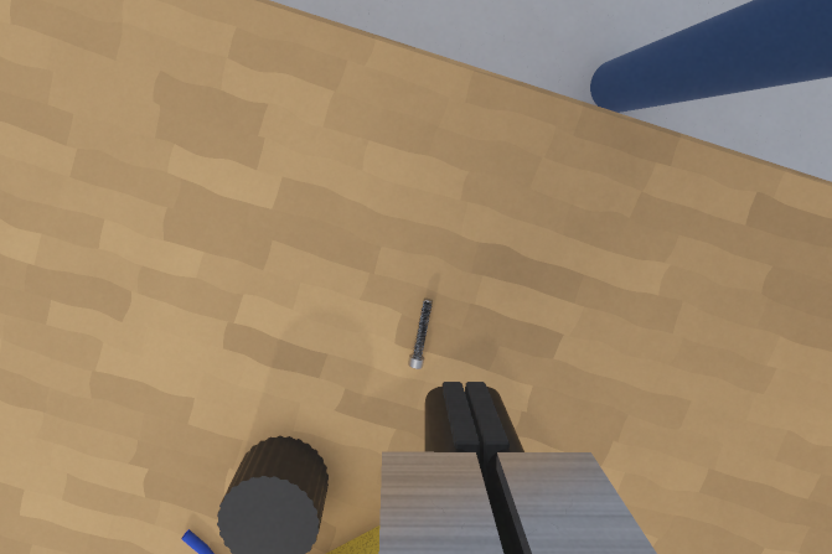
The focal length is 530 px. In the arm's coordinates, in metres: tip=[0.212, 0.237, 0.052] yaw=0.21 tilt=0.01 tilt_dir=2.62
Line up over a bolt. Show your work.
Bolt: pixel (417, 355)
Where the gripper would land: (441, 337)
Gap right in the picture ~ -0.010 m
Gap up in the picture ~ -0.006 m
Picture right, in the arm's axes = (cos(yaw), sin(yaw)) = (cos(0.21), sin(0.21)) = (0.978, 0.208)
Picture up, in the arm's axes = (-sin(yaw), cos(yaw)) = (-0.208, 0.978)
Move = gap right * picture right + gap up * picture up = -0.010 * (0.978, 0.208) + (-0.006) * (-0.208, 0.978) = (-0.009, -0.008) m
Goal = tip + move = (0.212, 0.237) + (-0.009, -0.008) = (0.203, 0.229) m
Length of the move = sqrt((-0.009)**2 + (-0.008)**2) = 0.012 m
Lined up to begin with (within 0.02 m)? 0.012 < 0.02, so yes
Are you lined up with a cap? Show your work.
Cap: pixel (274, 503)
Where the gripper would land: (441, 337)
Gap right in the picture ~ -0.063 m
Gap up in the picture ~ -0.054 m
Picture right, in the arm's axes = (cos(yaw), sin(yaw)) = (cos(0.21), sin(0.21)) = (0.978, 0.208)
Picture up, in the arm's axes = (-sin(yaw), cos(yaw)) = (-0.208, 0.978)
Move = gap right * picture right + gap up * picture up = -0.063 * (0.978, 0.208) + (-0.054) * (-0.208, 0.978) = (-0.050, -0.066) m
Goal = tip + move = (0.212, 0.237) + (-0.050, -0.066) = (0.162, 0.171) m
Length of the move = sqrt((-0.050)**2 + (-0.066)**2) = 0.083 m
Lined up (within 0.02 m)? 0.083 >= 0.02, so no
